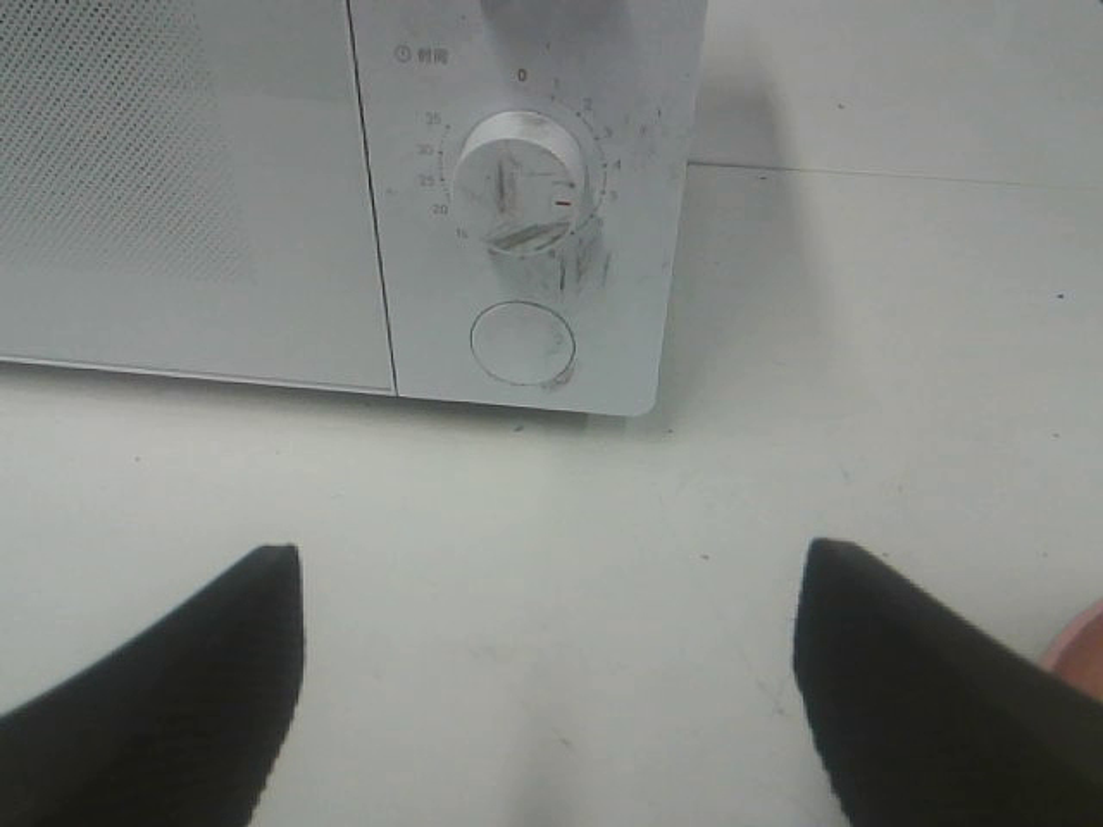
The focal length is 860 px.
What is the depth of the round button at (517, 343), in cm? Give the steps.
Actual span ≈ 3.5 cm
Edges: (471, 343), (574, 343)
Apparent span = 574 - 471 = 103 px
Depth = focal length × actual span / apparent span = 860 × 3.5 / 103 = 29.2 cm
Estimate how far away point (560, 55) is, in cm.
23.0
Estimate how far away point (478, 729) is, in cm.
23.2
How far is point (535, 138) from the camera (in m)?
0.23
